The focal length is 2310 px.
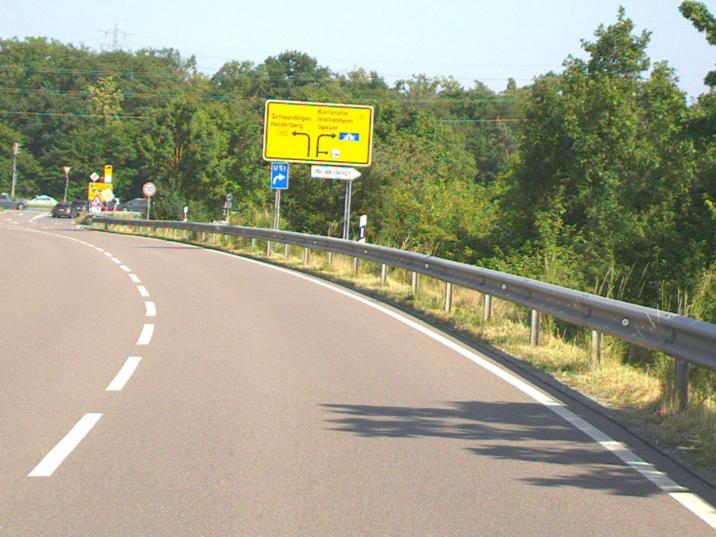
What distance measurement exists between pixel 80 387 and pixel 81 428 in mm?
3150

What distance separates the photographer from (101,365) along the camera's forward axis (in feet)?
68.2

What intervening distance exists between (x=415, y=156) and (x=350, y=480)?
6141 cm

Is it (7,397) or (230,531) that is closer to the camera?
(230,531)

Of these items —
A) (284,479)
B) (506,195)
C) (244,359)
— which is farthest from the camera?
(506,195)

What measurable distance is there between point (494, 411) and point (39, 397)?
3539 mm

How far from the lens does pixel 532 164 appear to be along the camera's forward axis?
49266mm

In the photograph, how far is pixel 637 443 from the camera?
48.1ft

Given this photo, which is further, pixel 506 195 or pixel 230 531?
pixel 506 195

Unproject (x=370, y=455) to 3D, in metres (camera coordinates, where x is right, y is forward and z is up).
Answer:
(0.08, 13.94, -1.12)

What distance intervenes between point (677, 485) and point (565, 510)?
120cm

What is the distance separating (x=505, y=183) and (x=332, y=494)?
49227 millimetres

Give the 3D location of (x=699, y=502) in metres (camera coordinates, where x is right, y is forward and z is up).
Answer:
(1.74, 11.79, -1.19)

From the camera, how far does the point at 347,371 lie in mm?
20425

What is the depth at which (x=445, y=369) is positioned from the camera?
20.9m

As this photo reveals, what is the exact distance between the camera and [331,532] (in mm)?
10718

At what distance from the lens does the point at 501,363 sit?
2142cm

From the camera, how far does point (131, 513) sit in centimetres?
1131

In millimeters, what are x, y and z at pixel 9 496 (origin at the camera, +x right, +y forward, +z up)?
(-1791, 11857, -1160)

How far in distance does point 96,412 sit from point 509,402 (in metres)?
3.16

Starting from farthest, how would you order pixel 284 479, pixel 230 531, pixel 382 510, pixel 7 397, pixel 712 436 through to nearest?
1. pixel 7 397
2. pixel 712 436
3. pixel 284 479
4. pixel 382 510
5. pixel 230 531

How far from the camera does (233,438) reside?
14902 mm

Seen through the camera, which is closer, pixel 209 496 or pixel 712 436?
pixel 209 496
